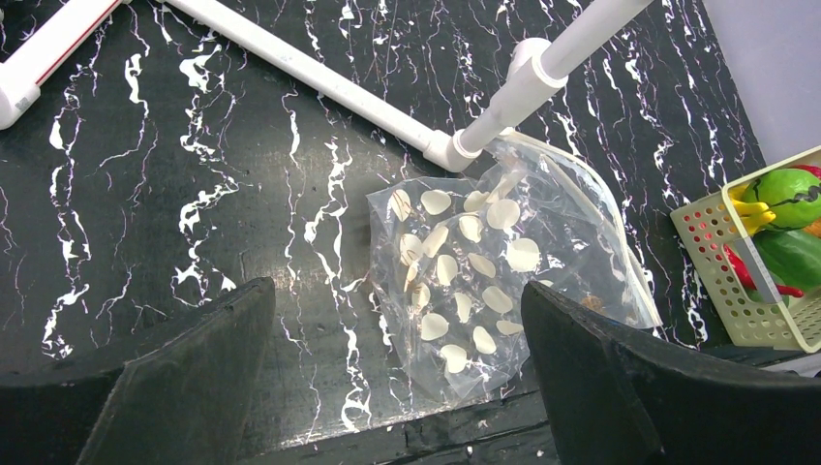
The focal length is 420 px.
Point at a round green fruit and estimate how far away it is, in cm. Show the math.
Location: (788, 188)
Opposite edges: (781, 169), (781, 230)
Span in pixels = 230 - 169 = 61 px
Real span ≈ 7.7 cm
Distance = focal length × real span / span in pixels = 420 × 7.7 / 61 = 53.0 cm
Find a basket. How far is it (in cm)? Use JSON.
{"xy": [765, 325], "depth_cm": 49.4}
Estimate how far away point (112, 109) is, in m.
0.371
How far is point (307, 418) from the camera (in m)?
0.354
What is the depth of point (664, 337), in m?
0.508
